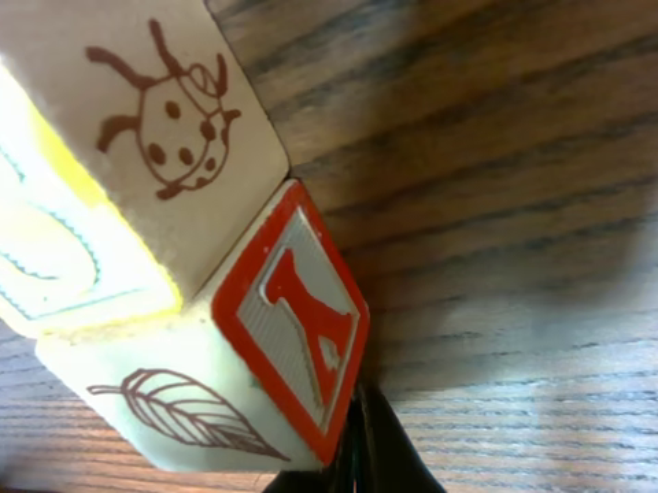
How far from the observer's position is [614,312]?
0.068 metres

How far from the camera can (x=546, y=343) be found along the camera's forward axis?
0.246 ft

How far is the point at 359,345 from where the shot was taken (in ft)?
0.242

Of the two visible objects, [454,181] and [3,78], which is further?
[454,181]

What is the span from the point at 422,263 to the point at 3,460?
208 mm

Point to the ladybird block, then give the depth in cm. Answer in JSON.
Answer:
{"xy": [178, 123], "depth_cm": 5.0}

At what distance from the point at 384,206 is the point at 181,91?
0.033 metres

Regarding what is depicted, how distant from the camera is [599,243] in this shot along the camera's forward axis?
0.062 metres

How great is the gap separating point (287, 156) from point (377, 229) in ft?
0.060

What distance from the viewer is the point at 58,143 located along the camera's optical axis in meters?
0.038

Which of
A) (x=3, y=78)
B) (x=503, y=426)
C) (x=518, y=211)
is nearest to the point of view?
(x=3, y=78)

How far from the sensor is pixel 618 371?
2.91 inches

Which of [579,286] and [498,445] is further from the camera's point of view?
[498,445]

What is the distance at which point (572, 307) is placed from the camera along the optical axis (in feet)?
0.227

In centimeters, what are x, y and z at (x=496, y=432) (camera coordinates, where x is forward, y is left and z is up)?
(9.2, -3.6, -3.9)

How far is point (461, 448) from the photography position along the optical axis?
0.099 m

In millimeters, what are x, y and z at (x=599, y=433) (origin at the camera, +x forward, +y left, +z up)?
(84, -53, -37)

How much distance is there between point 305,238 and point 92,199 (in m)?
0.030
